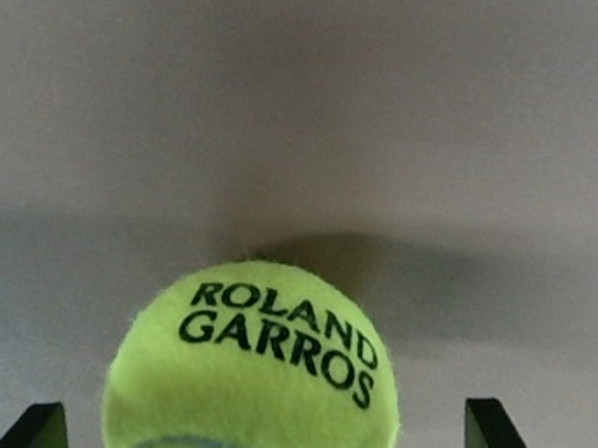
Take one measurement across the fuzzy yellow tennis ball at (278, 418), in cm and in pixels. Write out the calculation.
Physical size: about 6.2 cm
Edge pixels: (103, 418), (398, 418)
Size in the image = 398 - 103 = 295 px
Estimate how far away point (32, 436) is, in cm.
13.2
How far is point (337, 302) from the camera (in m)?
0.149
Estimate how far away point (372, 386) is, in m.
0.140
